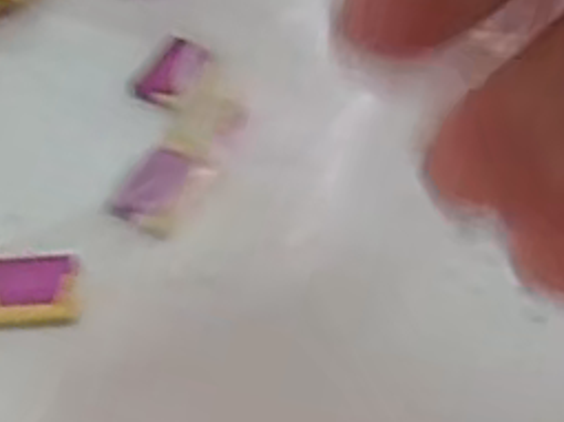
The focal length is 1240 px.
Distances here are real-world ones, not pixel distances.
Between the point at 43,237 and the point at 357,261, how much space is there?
0.441 feet

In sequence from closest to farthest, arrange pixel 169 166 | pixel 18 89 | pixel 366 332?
pixel 366 332
pixel 169 166
pixel 18 89

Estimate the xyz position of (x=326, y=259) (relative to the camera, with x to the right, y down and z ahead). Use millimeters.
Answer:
(17, 19, 490)

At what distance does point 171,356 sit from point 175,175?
0.263ft

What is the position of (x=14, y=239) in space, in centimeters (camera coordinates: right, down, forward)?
(-11.3, 1.2, 52.1)

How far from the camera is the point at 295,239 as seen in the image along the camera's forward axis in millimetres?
496

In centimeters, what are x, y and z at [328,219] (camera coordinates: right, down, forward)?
(1.8, 0.3, 49.1)

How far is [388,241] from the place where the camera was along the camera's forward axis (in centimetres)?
48.4

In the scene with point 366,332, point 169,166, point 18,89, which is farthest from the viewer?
point 18,89

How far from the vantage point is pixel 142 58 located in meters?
0.597

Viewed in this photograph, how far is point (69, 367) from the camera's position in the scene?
1.579 feet

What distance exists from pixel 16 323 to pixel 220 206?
0.312 ft

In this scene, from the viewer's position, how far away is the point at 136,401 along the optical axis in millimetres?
474

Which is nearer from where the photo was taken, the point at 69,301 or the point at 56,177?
the point at 69,301

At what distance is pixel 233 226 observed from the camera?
1.663 feet

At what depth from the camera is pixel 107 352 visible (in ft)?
1.595

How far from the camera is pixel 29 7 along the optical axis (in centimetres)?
60.7

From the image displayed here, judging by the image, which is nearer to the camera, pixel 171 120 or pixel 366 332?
pixel 366 332

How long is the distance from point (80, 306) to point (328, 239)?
0.104 metres

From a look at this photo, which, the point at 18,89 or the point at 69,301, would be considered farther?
the point at 18,89

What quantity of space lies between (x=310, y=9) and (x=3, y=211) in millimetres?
158

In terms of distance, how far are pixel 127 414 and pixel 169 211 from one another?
0.092 metres

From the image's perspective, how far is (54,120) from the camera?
57.3 cm
